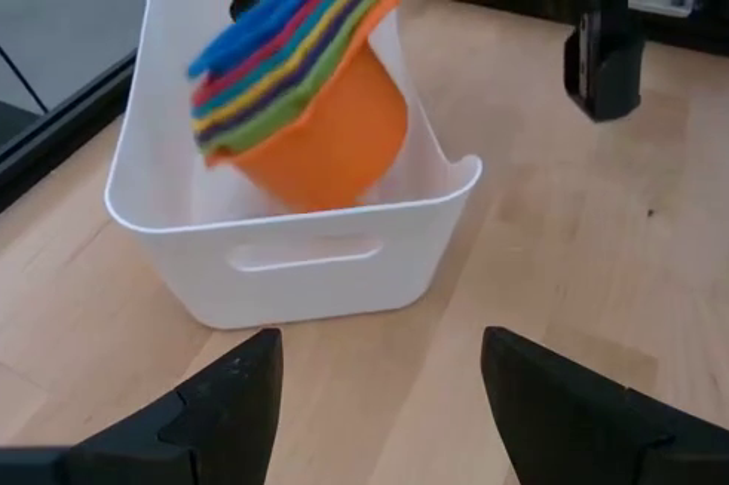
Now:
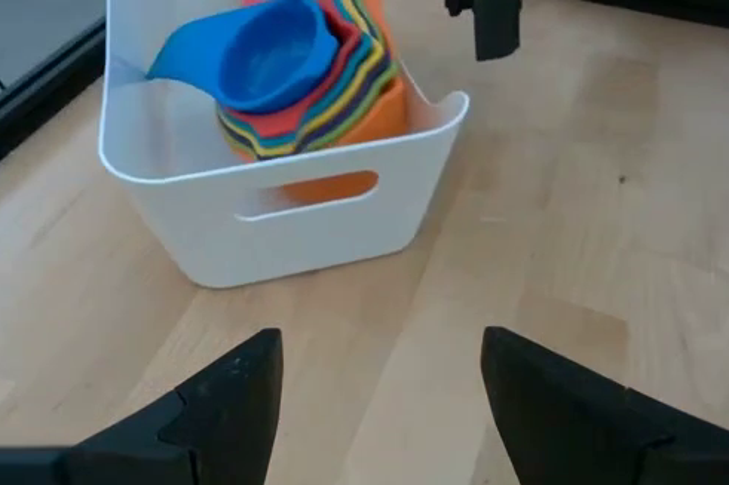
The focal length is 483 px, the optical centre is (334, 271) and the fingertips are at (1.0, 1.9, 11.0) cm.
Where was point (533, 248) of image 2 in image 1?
[559, 281]
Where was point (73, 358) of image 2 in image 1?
[101, 376]
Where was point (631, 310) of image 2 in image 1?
[661, 347]
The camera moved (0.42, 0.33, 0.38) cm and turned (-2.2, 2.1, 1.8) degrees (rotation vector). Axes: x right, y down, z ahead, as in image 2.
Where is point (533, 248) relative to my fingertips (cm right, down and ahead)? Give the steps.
In image 1: (559, 281)
Lens distortion: small
Corrected for the turn = (559, 281) rotated by (2.2, -2.1, -1.8) degrees = (538, 256)
Disparity in y = 256 − 248 = 8 px, too small to triangulate
Estimated depth ≈ 23.9 cm
Right of the camera = (x − centre x) × depth / focal length = (533 − 334) × 23.9 / 483 = 9.8 cm
Down from the camera = (y − centre y) × depth / focal length = (248 − 271) × 23.9 / 483 = -1.1 cm
From the fingertips = (right, down, depth) − fingertips = (9.8, -1.1, 23.9) − (1.0, 1.9, 11.0) = (8.8, -3.0, 12.9) cm
If I closed now, would that point be between the fingertips? no
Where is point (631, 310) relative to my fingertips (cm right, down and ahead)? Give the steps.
In image 1: (661, 347)
Lens distortion: small
Corrected for the turn = (661, 347) rotated by (2.2, -2.1, -1.8) degrees = (636, 317)
Disparity in y = 317 − 310 = 7 px, too small to triangulate
Estimated depth ≈ 21.8 cm
Right of the camera = (x − centre x) × depth / focal length = (631 − 334) × 21.8 / 483 = 13.4 cm
Down from the camera = (y − centre y) × depth / focal length = (310 − 271) × 21.8 / 483 = 1.8 cm
From the fingertips = (right, down, depth) − fingertips = (13.4, 1.8, 21.8) − (1.0, 1.9, 11.0) = (12.4, -0.1, 10.8) cm
If I closed now, would that point be between the fingertips? no
